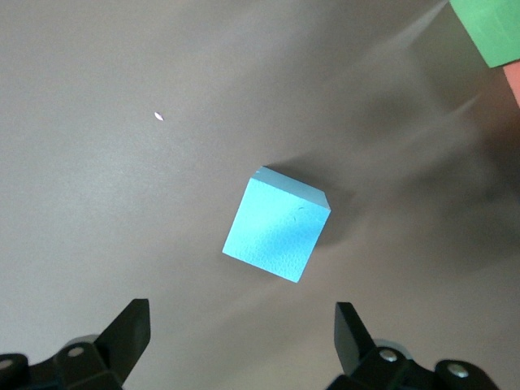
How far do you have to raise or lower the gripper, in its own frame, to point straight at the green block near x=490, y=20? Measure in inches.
The up/down offset of the green block near x=490, y=20 from the tool axis, in the gripper frame, is 6.9 inches up.
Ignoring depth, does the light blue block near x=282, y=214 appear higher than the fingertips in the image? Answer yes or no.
Yes.
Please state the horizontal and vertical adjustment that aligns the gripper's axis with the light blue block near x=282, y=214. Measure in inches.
You'd move 0.9 inches to the right and 1.8 inches up.
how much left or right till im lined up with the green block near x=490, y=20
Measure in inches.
Estimate: 6.4 inches to the right.
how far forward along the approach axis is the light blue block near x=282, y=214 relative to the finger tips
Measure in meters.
Around 0.054 meters to go.
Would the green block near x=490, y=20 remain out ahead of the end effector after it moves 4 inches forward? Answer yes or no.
No.
